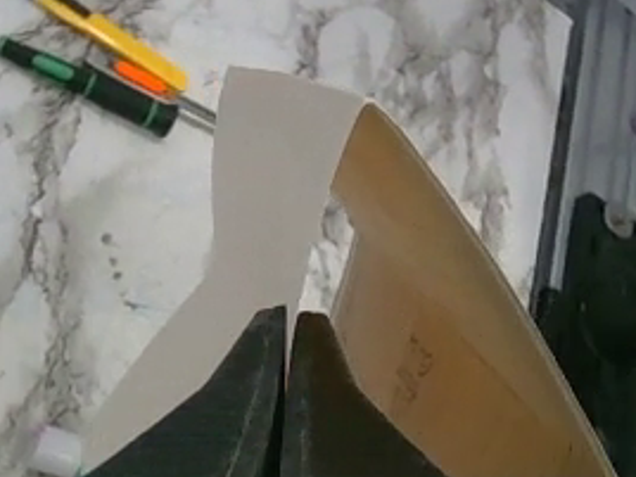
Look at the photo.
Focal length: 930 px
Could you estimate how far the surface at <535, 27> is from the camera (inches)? approximately 28.7 inches
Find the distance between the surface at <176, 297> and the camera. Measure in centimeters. approximately 48.6 centimeters
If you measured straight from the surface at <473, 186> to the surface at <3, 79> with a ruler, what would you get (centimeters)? approximately 31.3 centimeters
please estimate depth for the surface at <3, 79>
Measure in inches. approximately 18.7 inches
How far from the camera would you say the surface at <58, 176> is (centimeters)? approximately 47.3 centimeters
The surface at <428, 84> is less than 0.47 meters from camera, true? nope
